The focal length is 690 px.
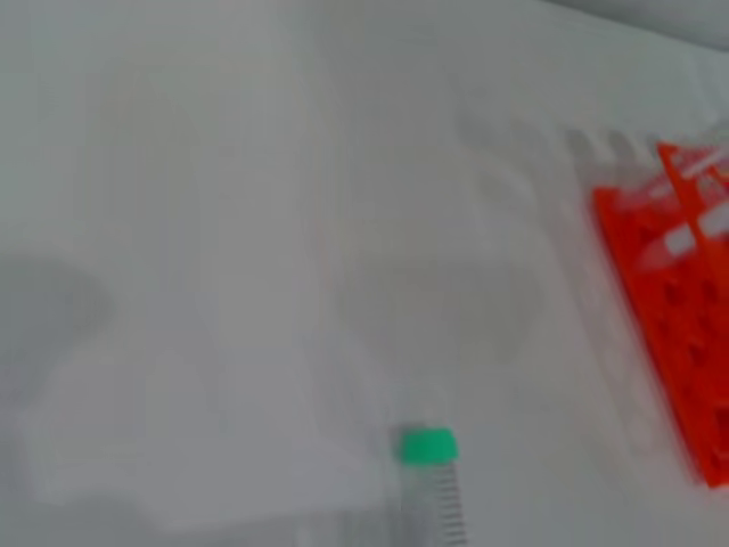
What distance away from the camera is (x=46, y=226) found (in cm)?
24.2

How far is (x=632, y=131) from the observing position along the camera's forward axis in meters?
0.444

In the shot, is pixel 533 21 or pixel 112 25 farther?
pixel 533 21

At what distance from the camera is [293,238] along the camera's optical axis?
289 mm

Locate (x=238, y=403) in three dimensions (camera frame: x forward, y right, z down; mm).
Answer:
(250, -43, 46)

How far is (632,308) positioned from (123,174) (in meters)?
0.267

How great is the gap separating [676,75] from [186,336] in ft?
1.364

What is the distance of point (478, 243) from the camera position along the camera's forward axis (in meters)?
0.337

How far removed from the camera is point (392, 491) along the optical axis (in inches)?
10.43

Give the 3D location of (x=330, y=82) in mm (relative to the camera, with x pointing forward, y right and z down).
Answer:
(332, -12, -93)

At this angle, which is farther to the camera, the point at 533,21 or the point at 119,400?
the point at 533,21

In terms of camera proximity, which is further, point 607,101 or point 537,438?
point 607,101

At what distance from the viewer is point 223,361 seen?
0.254 metres

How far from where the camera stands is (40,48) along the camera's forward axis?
268mm

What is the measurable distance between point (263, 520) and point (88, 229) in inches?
4.69

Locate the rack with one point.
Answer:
(672,309)

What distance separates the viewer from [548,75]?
0.422 m

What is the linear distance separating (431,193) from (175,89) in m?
0.125
